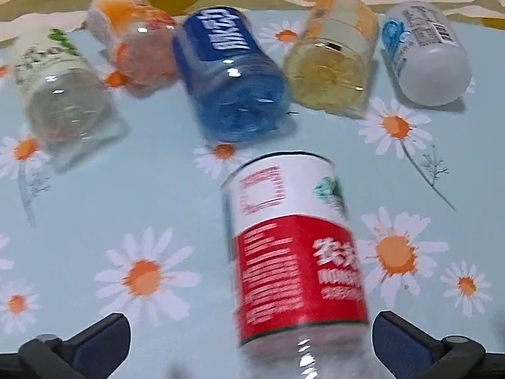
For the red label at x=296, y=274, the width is 56 mm.
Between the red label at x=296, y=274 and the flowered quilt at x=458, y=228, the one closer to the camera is the red label.
